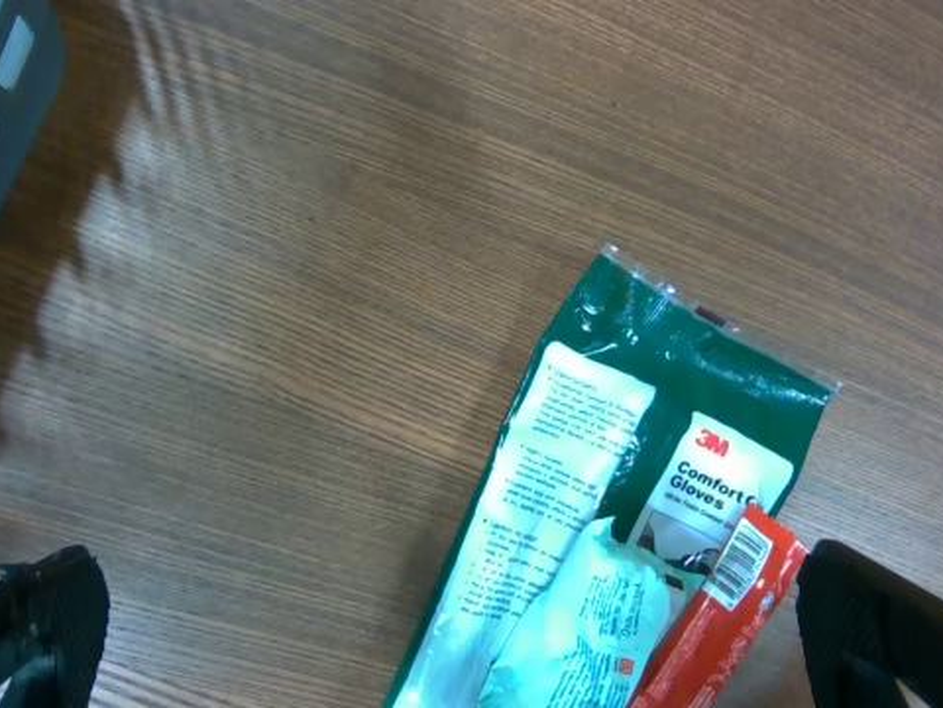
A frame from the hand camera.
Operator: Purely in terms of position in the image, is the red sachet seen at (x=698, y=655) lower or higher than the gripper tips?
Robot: Lower
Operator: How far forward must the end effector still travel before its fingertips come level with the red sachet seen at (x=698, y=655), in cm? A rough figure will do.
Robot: 9
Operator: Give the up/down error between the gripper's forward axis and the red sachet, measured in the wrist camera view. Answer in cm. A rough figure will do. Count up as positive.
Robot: -13
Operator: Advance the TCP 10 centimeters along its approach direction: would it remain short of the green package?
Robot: Yes
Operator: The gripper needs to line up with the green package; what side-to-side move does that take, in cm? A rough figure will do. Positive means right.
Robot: 8
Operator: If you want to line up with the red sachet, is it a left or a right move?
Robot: right
